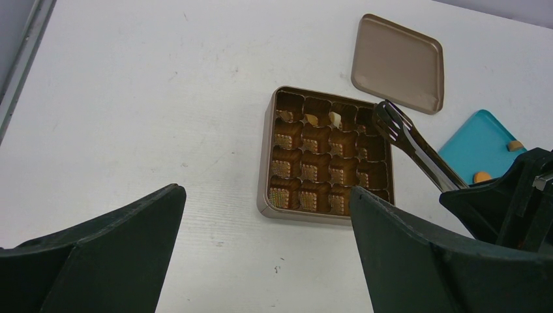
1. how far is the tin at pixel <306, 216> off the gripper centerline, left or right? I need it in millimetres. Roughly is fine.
46 mm to the right
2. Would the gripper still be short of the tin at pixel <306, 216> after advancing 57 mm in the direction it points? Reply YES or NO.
YES
